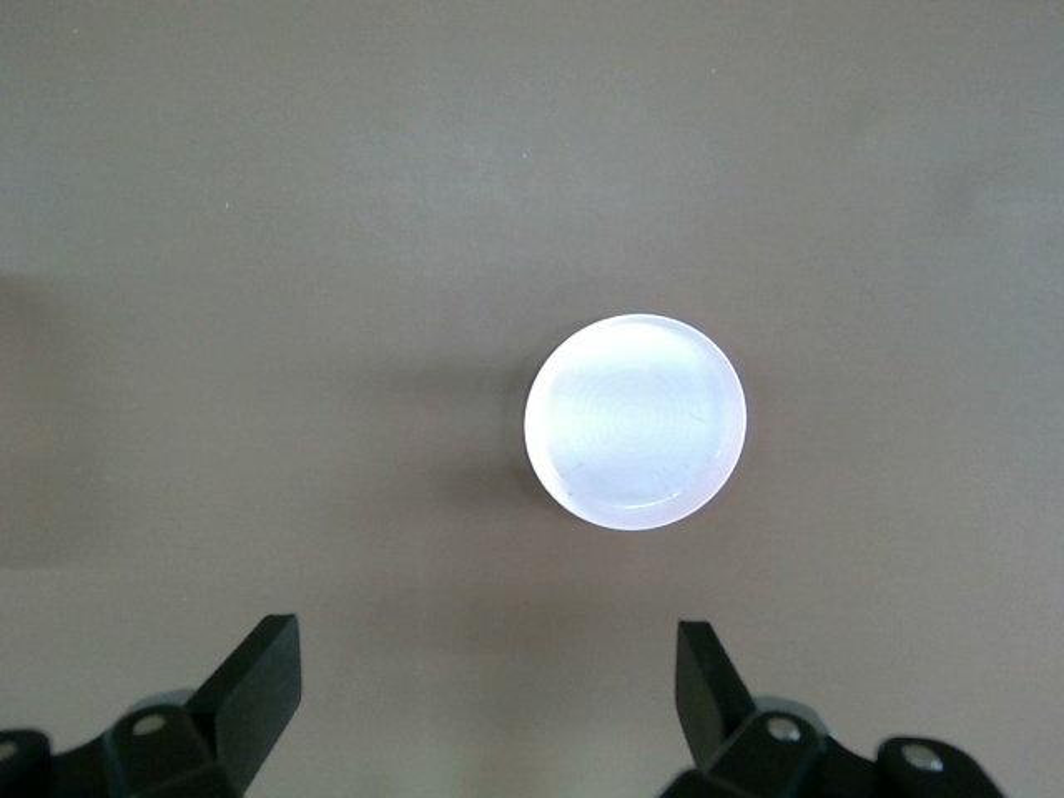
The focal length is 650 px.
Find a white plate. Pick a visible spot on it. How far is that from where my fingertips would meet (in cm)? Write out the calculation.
Where the fingertips would meet: at (493, 636), depth ~ 16.4 cm
White plate: at (637, 403), depth ~ 54.8 cm
Ahead = object depth - fingertip depth = 54.8 - 16.4 = 38.4 cm
Right of the fingertips ~ 9.7 cm
Down from the fingertips ~ -5.9 cm
Total distance = sqrt(ahead**2 + right**2 + down**2) = sqrt(38.4**2 + 9.7**2 + (-5.9)**2) = 40.0 cm
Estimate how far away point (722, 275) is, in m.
0.53
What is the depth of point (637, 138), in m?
0.51
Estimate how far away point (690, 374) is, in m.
0.54
